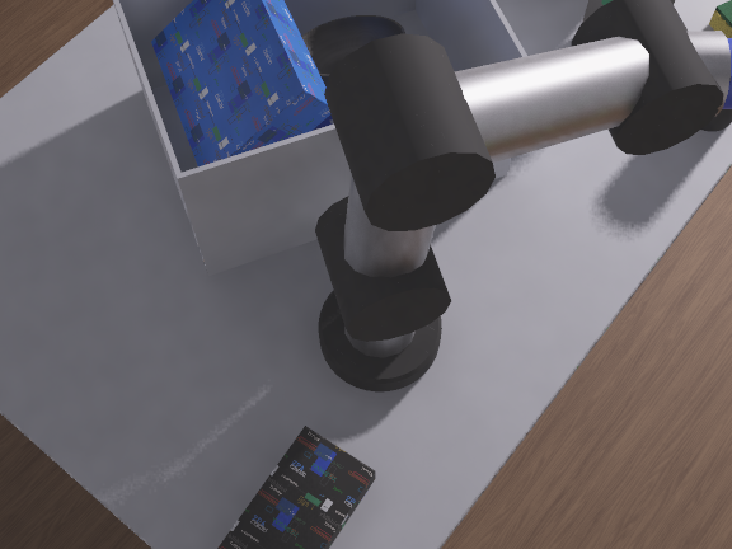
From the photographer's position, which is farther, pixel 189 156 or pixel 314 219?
pixel 189 156

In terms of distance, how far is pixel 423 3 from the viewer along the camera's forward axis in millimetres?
1327

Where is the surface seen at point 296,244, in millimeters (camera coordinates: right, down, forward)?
(-85, -37, 1204)

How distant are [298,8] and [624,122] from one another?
0.536 meters

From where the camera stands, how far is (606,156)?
4.154ft

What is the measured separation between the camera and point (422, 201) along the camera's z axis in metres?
0.775

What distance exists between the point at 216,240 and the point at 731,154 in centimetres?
67.4

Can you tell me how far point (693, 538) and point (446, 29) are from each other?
44.77 inches

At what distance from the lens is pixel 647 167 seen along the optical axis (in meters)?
1.259

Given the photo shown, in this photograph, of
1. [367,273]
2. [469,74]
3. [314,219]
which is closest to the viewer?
[469,74]

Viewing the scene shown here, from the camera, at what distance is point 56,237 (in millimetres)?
1213

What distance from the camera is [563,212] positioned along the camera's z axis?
1.228m

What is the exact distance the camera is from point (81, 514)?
1.882 meters

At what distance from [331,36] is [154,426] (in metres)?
0.510

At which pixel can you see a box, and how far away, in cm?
[294,514], 102.3 cm

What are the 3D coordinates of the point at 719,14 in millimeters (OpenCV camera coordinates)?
(485, -356, 1334)

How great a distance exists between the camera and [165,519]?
1.057 m

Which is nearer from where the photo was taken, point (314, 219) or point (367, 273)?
point (367, 273)
